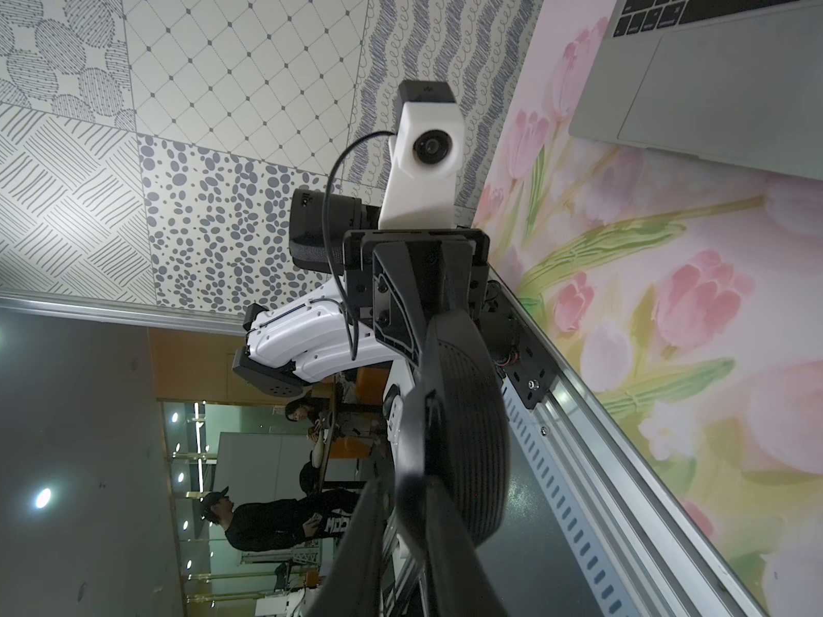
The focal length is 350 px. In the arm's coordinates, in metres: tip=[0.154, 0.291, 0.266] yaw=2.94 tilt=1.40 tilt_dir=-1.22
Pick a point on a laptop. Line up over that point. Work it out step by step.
Laptop: pixel (763, 84)
Spot straight below the gripper: (471, 500)
Error right in the picture ≈ 0.051 m
Error up in the picture ≈ 0.239 m
Picture right, in the arm's axes = (cos(yaw), sin(yaw)) = (cos(2.94), sin(2.94)) = (-0.980, 0.200)
Picture up, in the arm's axes = (-sin(yaw), cos(yaw)) = (-0.200, -0.980)
Move = error right * picture right + error up * picture up = 0.051 * (-0.980, 0.200) + 0.239 * (-0.200, -0.980) = (-0.098, -0.224) m
New position = tip + move = (0.154, 0.291) + (-0.098, -0.224) = (0.056, 0.067) m
Length of the move = sqrt((-0.098)^2 + (-0.224)^2) = 0.244 m
Lined up already (within 0.02 m)? 0.244 >= 0.02, so no
